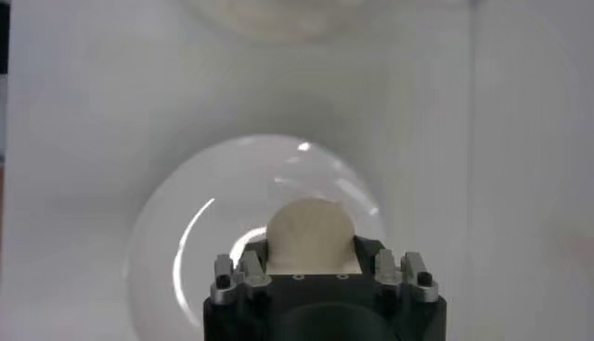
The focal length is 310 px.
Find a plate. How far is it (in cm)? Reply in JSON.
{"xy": [209, 191], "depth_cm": 35.5}
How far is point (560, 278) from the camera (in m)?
0.527
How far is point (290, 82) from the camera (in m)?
0.391
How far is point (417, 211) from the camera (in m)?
0.445
